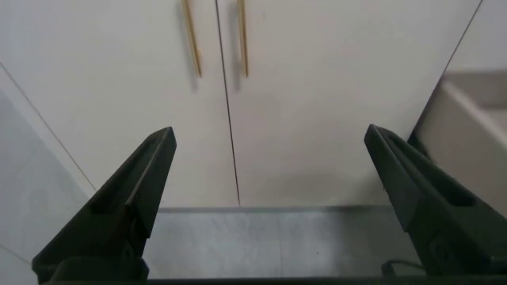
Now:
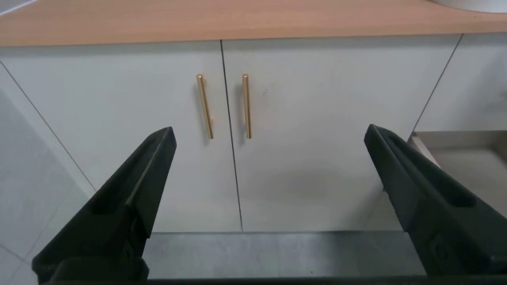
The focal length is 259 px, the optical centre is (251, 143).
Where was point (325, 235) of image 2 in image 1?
[332, 213]
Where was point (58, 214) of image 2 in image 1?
[23, 176]
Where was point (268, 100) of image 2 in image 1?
[269, 23]
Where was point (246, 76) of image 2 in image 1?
out of view
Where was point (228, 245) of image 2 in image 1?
[224, 223]
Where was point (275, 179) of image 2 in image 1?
[276, 138]
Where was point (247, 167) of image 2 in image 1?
[244, 121]
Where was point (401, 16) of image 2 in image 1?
out of view
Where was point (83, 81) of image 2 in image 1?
out of view
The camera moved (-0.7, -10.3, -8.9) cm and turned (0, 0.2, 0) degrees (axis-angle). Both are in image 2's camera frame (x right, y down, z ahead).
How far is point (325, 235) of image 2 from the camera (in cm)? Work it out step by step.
Match in image 1: (332, 213)
Lens distortion: small
With the camera's turn undone = (332, 213) rotated by (0, -0.2, 0) degrees = (331, 213)
Parallax in y = 213 - 235 = -22 px
Pixels from centre = 213 - 143 = 70 px
Depth = (focal length × move down - pixels from centre × move ahead) / parallax = (259 × (-10.3) - 70 × (-8.9)) / (-22) = (-2667.7 - (-623)) / (-22) = -2044.7 / (-22) = 92.9 cm
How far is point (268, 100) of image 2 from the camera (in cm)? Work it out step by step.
Match in image 1: (269, 23)
Lens distortion: small
With the camera's turn undone = (269, 23) rotated by (0, -0.2, 0) degrees = (268, 23)
Parallax in y = 23 - 100 = -77 px
Pixels from centre = 23 - 143 = -120 px
Depth = (focal length × move down - pixels from centre × move ahead) / parallax = (259 × (-10.3) - (-120) × (-8.9)) / (-77) = (-2667.7 - 1068) / (-77) = -3735.7 / (-77) = 48.5 cm
